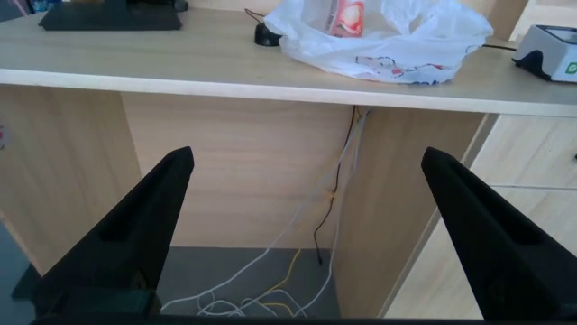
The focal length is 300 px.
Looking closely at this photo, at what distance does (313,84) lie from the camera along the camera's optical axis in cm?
38.5

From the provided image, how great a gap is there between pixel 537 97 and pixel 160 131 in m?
0.927

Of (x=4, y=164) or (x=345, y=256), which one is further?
(x=345, y=256)

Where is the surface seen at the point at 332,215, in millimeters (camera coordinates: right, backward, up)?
(170, -1174, -179)

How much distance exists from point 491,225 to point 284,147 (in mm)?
913

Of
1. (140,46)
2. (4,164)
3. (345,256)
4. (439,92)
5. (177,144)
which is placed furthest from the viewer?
(345,256)

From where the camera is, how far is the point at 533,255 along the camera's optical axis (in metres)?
0.077

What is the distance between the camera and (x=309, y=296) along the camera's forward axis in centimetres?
115.7

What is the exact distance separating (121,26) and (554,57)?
0.741 meters

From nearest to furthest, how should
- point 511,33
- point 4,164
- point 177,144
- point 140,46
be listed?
1. point 140,46
2. point 4,164
3. point 511,33
4. point 177,144

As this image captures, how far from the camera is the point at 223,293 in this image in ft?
3.765

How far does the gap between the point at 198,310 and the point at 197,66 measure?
0.988m

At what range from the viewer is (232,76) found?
385 millimetres

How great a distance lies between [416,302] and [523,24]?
2.429ft

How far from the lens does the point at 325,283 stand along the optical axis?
1.195 m

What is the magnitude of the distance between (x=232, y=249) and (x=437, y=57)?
109.5 centimetres

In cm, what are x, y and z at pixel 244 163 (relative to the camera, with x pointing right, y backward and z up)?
(-15.6, -102.9, 2.2)

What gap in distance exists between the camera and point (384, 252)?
0.753 meters

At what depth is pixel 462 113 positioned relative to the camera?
0.481 meters

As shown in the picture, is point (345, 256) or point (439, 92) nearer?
point (439, 92)

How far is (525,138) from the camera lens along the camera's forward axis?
44.2 cm

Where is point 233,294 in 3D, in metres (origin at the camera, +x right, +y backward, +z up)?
(-0.217, -1.147, -0.484)
